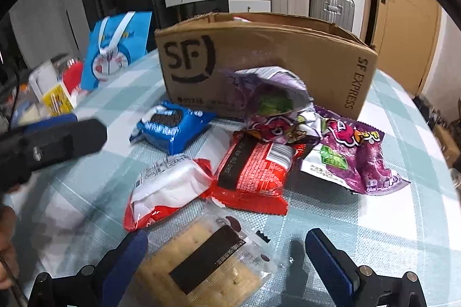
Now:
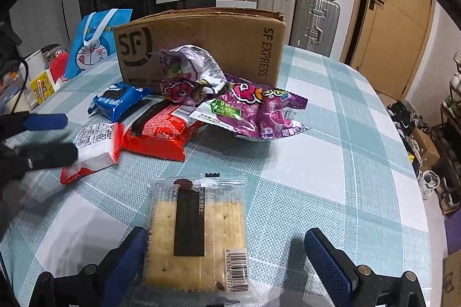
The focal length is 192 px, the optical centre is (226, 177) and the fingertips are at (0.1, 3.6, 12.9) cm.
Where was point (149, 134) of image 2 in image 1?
[248, 189]
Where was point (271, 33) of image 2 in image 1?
[365, 64]
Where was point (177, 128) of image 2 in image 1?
[280, 179]
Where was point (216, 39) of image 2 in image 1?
[301, 61]
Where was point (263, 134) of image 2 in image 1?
[368, 186]
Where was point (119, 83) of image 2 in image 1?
[167, 104]
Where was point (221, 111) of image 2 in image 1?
[331, 161]
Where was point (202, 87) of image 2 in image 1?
[299, 124]
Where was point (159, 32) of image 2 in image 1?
[226, 44]
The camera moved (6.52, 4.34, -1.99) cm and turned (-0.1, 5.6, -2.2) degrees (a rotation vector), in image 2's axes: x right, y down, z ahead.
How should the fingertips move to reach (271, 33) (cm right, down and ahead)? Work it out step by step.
In image 1: (365, 64)
Lens distortion: too large to triangulate
Depth ≈ 13.6 cm
Right of the camera ≈ 4.1 cm
Down from the camera ≈ -13.2 cm
From the fingertips = (right, down, depth) − fingertips = (4.1, -13.2, 13.6) − (0.1, 3.6, 12.9) = (4.0, -16.8, 0.7) cm
Between the fingers? no
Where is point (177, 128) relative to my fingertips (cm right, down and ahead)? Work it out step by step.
In image 1: (280, 179)
Lens distortion: small
Corrected for the turn = (280, 179) rotated by (0.1, -5.6, 2.2) degrees = (260, 180)
Disparity in x = 260 − 177 = 83 px
Pixels from centre = 260 − 226 = 34 px
Depth = (focal length × move right − pixels from centre × move ahead) ÷ disparity = (192 × 6.52 − 34 × (-1.99)) ÷ 83 = (1251.84 − (-67.66)) ÷ 83 = 1319.5 ÷ 83 = 15.9 cm
Right of the camera ≈ -4.3 cm
Down from the camera ≈ -4.3 cm
From the fingertips = (right, down, depth) − fingertips = (-4.3, -4.3, 15.9) − (0.1, 3.6, 12.9) = (-4.4, -7.9, 3.0) cm
Between the fingers? no
